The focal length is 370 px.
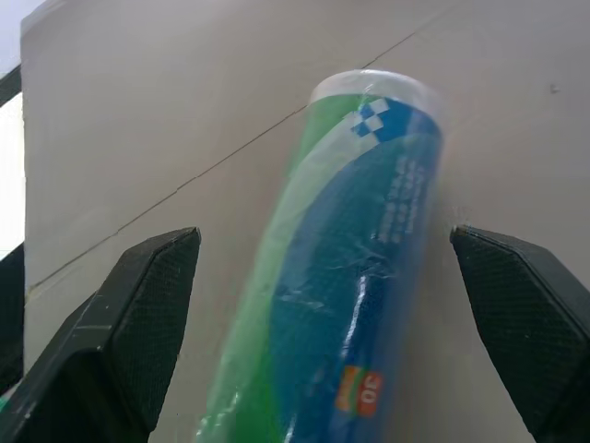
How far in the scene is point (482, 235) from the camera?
0.089 m

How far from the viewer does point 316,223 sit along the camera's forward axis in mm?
110

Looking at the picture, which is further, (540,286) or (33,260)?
(33,260)

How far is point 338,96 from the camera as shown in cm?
12.9

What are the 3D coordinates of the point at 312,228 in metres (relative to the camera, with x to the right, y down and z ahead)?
(0.005, 0.002, 0.110)

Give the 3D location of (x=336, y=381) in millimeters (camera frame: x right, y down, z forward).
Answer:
(10, 39, 89)

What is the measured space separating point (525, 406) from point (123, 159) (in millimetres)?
231

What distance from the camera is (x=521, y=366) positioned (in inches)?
2.81

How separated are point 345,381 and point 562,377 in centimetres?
4.7

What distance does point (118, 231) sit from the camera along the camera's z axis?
20.0 centimetres

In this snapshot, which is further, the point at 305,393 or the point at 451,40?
the point at 451,40

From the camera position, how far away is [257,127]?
19.4 centimetres

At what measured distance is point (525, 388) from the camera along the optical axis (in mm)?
70

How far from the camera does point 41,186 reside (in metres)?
0.251

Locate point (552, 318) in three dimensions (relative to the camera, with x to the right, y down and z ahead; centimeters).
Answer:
(4.5, 1.7, 6.3)

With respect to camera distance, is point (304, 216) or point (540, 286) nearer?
point (540, 286)

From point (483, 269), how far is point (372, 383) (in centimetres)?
3.9

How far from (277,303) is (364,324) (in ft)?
0.080

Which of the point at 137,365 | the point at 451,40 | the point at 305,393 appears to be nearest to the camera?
the point at 137,365

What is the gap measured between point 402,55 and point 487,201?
0.300 ft

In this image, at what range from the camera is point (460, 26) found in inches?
6.79

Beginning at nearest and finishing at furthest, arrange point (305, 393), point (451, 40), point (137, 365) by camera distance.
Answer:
point (137, 365) → point (305, 393) → point (451, 40)

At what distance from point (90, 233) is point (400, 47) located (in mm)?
197
